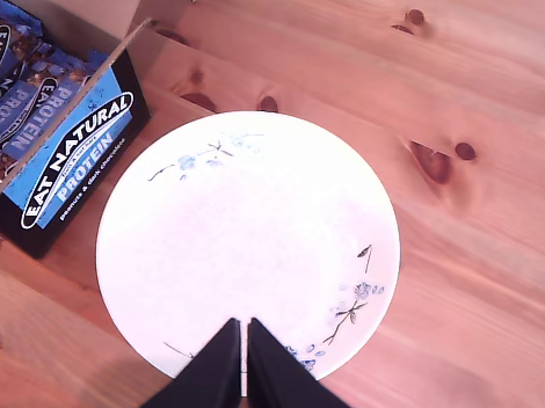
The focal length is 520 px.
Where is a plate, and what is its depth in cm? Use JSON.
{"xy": [248, 216], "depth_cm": 37.2}
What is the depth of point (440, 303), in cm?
34.9
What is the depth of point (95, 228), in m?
0.384
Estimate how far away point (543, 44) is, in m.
0.423
